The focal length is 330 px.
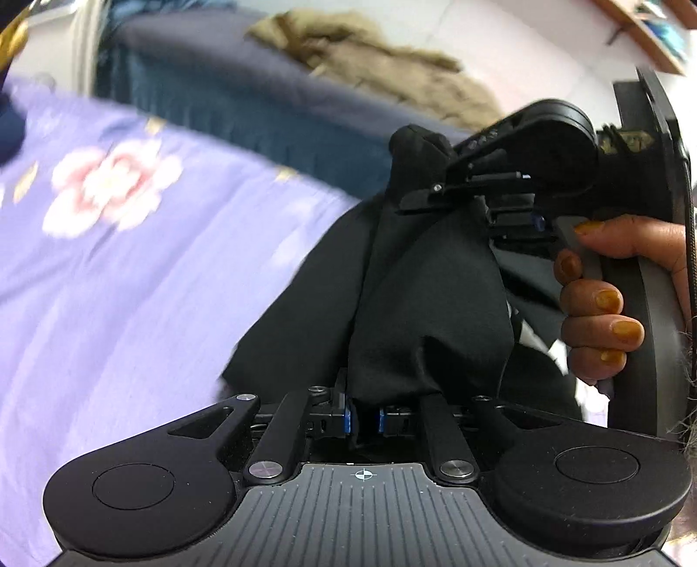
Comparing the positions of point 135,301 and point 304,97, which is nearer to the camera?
point 135,301

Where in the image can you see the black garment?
[418, 305]

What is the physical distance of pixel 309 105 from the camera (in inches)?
26.33

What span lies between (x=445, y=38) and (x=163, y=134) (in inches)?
47.52

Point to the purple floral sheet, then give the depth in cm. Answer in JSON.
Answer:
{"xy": [130, 261], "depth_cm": 19.8}

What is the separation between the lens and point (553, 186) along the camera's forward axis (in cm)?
10.9

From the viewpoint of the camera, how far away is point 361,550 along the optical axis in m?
0.04

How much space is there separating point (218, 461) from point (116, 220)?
0.25 metres

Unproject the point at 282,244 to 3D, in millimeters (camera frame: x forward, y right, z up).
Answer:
(285, -71, 45)

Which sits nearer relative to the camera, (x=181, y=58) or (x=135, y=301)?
(x=135, y=301)

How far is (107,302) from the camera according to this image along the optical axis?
6.81 inches

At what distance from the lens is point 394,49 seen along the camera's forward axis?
662 mm

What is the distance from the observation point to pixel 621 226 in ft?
0.35

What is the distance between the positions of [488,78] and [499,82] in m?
0.05

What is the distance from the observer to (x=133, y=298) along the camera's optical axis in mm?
186

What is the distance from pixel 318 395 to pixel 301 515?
0.191ft

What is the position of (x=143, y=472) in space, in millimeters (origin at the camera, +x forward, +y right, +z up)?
(50, -47, -38)

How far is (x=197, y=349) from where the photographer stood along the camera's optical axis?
0.19 m

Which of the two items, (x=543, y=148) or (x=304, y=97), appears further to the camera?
(x=304, y=97)
